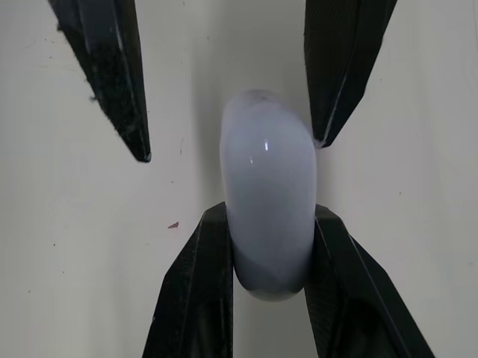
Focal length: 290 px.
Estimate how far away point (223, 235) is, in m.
0.071
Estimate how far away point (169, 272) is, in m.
0.064
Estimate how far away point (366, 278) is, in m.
0.061
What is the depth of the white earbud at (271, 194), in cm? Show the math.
True span ≈ 2.1 cm
Edge pixels: (226, 197), (315, 192)
Apparent span = √((315 − 226)² + (197 − 192)²) = 89 px
Distance = focal length × true span ÷ apparent span = 290 × 2.1 ÷ 89 = 6.8 cm
